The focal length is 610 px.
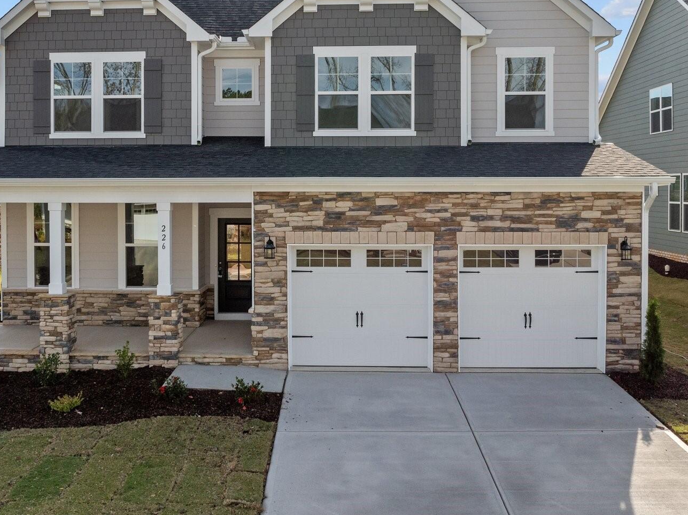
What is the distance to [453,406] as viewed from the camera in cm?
920

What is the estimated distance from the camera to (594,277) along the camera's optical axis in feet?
35.4

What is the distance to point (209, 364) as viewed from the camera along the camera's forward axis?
34.3 ft

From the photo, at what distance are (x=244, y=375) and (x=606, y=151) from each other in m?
7.99

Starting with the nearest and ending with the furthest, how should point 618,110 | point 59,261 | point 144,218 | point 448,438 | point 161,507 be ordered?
point 161,507 < point 448,438 < point 59,261 < point 144,218 < point 618,110

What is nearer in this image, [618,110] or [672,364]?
[672,364]

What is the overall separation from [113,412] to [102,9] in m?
7.92

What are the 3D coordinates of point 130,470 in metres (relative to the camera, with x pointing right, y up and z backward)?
(-2.43, -2.40, -6.99)

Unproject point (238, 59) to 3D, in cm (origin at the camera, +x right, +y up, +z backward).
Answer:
(-220, 415, -1231)

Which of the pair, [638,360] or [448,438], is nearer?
[448,438]

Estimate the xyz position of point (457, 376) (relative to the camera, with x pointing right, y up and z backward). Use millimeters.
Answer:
(1837, -1926, -10563)

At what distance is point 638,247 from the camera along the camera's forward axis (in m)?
10.6

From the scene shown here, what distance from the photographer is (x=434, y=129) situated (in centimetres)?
1196

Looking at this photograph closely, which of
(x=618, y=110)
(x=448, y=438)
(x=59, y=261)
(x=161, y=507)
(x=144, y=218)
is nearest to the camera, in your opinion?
(x=161, y=507)

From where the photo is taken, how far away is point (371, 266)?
10632 millimetres

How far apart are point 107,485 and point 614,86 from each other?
21508 mm

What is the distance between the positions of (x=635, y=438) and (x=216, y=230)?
821cm

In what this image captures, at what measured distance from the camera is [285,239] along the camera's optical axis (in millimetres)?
10344

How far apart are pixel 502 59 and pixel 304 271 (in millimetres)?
6044

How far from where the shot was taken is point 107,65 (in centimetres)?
1181

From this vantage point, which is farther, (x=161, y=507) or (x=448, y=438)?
(x=448, y=438)

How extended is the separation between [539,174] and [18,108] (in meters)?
10.2

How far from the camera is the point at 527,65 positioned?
12.5 metres
